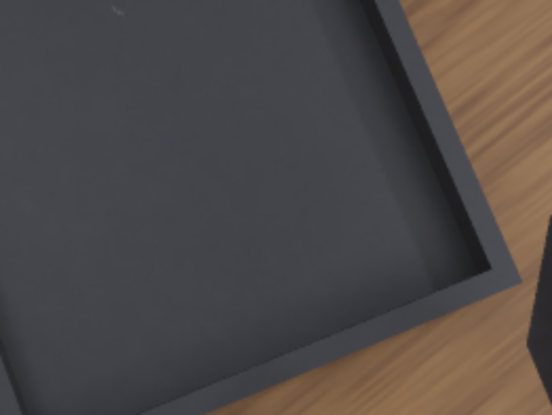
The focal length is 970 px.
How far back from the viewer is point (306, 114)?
0.175 metres

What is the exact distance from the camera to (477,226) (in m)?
0.167

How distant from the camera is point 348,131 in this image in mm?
176

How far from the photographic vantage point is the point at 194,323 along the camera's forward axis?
0.547ft

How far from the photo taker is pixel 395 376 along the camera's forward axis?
172 millimetres

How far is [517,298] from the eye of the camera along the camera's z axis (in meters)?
0.177

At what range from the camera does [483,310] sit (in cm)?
17.6

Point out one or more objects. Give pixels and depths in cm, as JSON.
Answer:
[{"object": "tray", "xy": [163, 123], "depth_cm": 17.2}]
